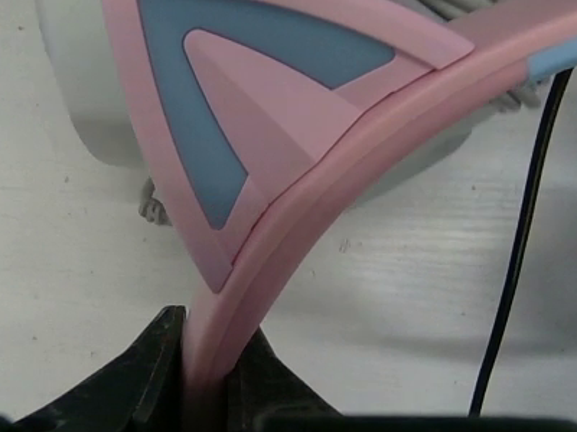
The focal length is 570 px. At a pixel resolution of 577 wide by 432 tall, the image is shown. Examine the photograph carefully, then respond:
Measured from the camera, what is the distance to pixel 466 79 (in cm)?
8.5

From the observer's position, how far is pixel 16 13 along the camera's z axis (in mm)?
246

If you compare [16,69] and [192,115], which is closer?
[192,115]

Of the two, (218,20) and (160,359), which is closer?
(218,20)

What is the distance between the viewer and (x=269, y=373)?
0.096m

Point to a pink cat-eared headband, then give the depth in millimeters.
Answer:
(270, 153), 88 millimeters

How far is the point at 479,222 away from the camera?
0.803 ft

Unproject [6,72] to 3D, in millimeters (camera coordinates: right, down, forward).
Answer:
(-130, -66, 253)

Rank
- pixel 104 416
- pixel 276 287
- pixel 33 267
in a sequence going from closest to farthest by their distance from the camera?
pixel 104 416 → pixel 276 287 → pixel 33 267

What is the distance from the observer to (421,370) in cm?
26.5

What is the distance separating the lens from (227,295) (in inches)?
3.74

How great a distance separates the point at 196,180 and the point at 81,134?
0.328ft

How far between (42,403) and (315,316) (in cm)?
16.5

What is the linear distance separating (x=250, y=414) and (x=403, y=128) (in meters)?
0.047

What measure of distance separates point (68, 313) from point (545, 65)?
257 millimetres

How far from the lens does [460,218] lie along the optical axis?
0.245 metres

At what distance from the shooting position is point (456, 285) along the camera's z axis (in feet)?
0.829

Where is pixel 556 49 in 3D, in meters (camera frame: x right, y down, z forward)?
(0.038, -0.024, 0.086)
